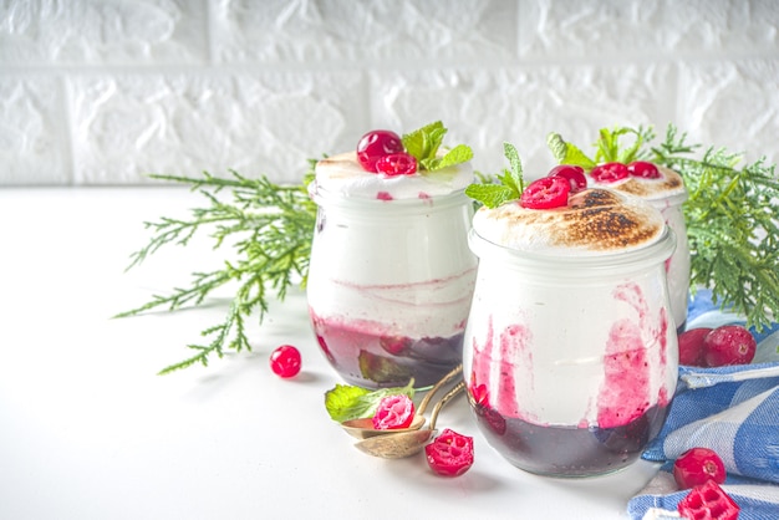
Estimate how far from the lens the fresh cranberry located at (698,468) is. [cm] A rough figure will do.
Approximately 50 cm.
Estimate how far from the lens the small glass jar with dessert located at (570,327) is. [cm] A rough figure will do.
Approximately 49 cm.
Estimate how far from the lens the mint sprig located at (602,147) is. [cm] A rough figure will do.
Approximately 61 cm.
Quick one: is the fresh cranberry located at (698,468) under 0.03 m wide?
yes
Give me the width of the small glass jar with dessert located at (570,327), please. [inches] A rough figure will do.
Looks like 3 in.
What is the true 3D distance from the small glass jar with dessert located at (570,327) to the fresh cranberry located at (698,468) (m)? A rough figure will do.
I get 0.07 m.
